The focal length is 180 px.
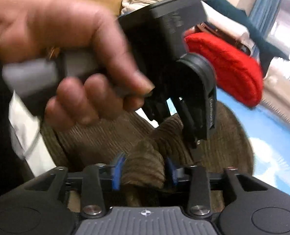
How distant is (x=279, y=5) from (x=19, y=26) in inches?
96.41

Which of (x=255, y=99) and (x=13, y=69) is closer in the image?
(x=13, y=69)

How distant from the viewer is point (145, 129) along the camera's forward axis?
389mm

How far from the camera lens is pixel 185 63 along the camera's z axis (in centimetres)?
12.8

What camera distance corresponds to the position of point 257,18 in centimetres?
155.1

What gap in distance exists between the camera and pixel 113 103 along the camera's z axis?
144mm

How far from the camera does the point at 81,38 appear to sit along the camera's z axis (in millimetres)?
119

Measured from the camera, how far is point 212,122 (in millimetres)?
174

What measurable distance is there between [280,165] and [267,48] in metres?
0.767

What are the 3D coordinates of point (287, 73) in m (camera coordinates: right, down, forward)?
(1.822, -0.550, 1.770)

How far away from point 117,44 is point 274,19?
244.2cm

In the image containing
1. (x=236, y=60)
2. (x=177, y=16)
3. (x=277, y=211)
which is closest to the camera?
(x=277, y=211)

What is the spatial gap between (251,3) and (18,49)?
2.222 meters

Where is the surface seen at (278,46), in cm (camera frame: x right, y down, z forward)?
(167.1, -89.1, 172.3)

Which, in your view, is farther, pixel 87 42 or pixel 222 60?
pixel 222 60

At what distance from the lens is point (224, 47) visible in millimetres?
949

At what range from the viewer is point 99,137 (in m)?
0.367
